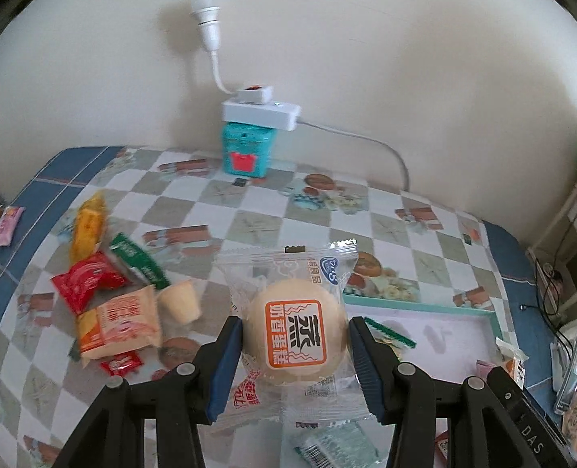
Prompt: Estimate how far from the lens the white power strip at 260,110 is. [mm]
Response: About 330 millimeters from the camera.

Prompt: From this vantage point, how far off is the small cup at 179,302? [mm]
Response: I'd estimate 212 millimeters.

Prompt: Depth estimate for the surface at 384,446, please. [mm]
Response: Its depth is about 157 millimeters.

